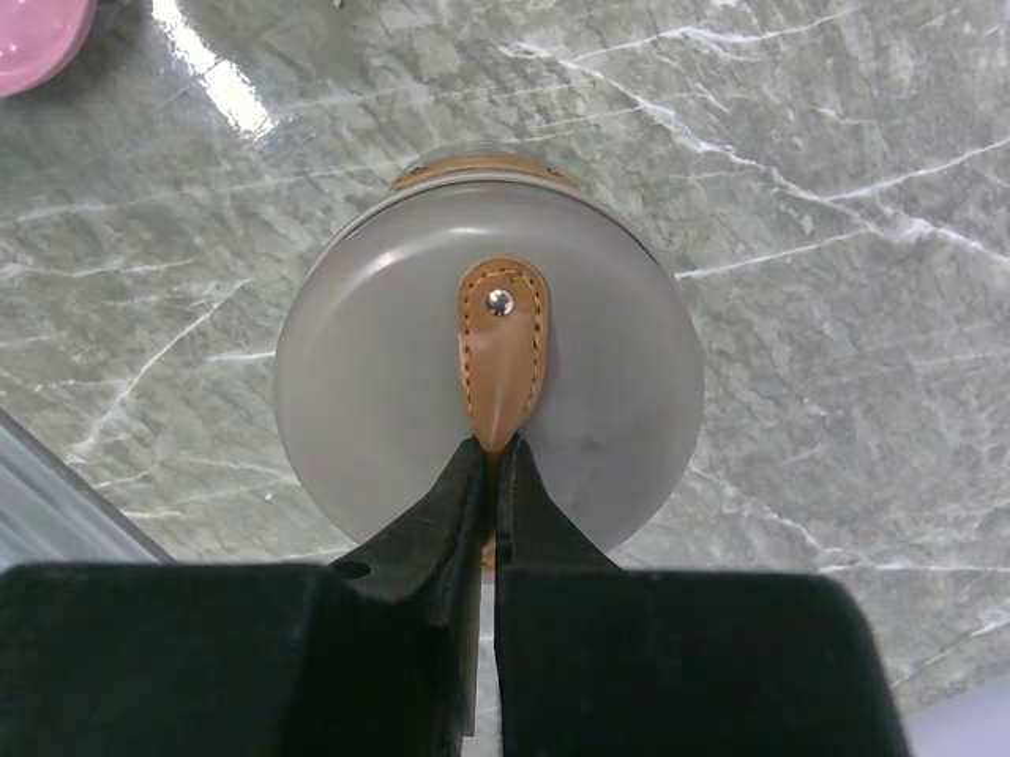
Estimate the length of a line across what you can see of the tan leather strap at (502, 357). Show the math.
Actual size ≈ 1.8 cm
Opposite edges: (460, 357), (545, 357)
Size in the image = 545 - 460 = 85 px
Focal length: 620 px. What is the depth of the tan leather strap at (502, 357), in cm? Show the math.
Depth = focal length * actual size / size in the image = 620 * 1.8 / 85 = 13.1 cm
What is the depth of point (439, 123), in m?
0.268
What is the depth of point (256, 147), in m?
0.267
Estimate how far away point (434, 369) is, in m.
0.141
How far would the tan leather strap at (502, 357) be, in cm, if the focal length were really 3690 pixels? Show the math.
Depth = focal length * actual size / size in the image = 3690 * 1.8 / 85 = 78.1 cm
